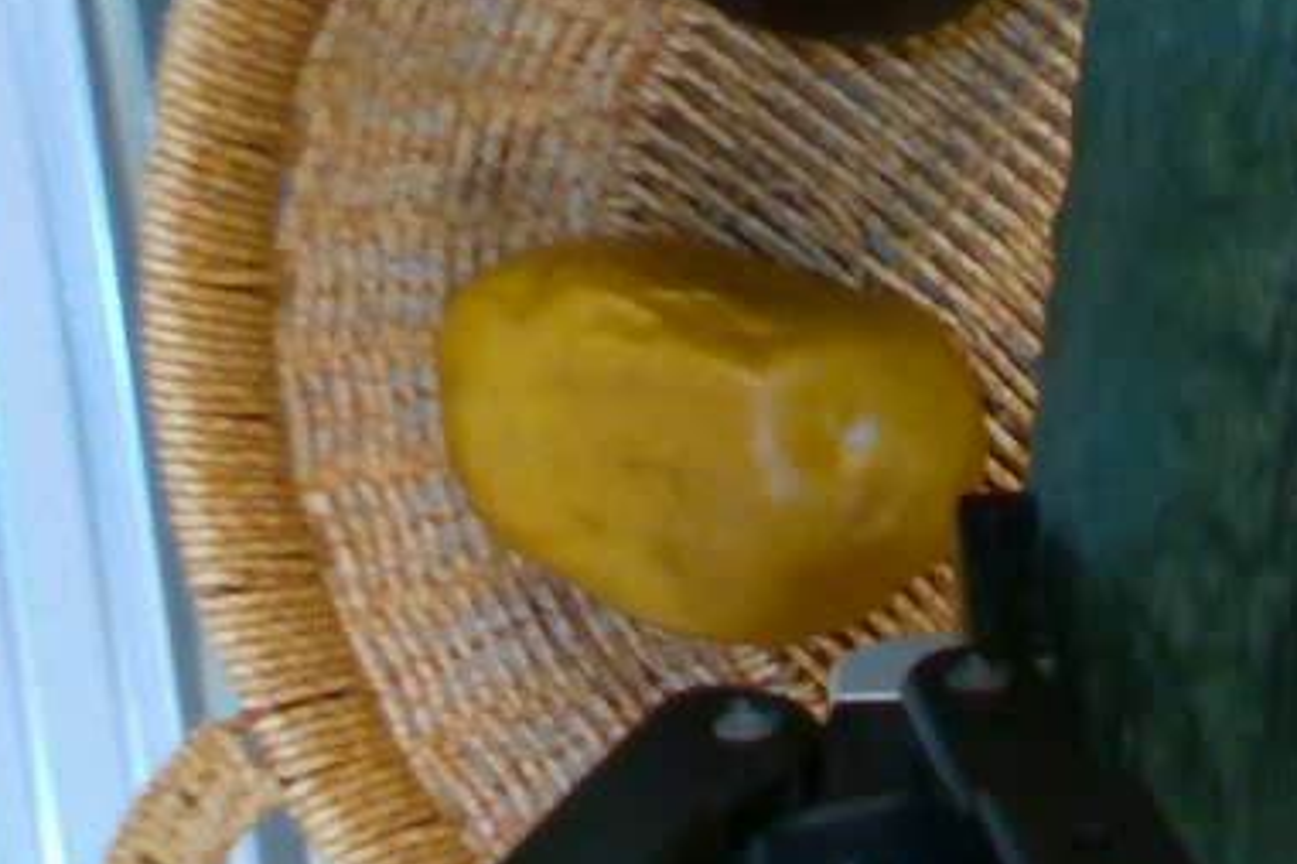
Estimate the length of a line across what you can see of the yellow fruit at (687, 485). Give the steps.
True span ≈ 5.9 cm
Opposite edges: (649, 618), (752, 260)
Span in the image = √((752 − 649)² + (618 − 260)²) = 373 px
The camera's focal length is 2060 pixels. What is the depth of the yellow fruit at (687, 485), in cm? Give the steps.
Depth = focal length × true span / span in the image = 2060 × 5.9 / 373 = 32.6 cm
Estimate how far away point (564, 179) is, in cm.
37.1
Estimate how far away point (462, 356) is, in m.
0.334
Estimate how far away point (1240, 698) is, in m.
0.161
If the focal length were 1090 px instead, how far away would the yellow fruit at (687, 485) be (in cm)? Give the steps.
Depth = focal length × true span / span in the image = 1090 × 5.9 / 373 = 17.2 cm
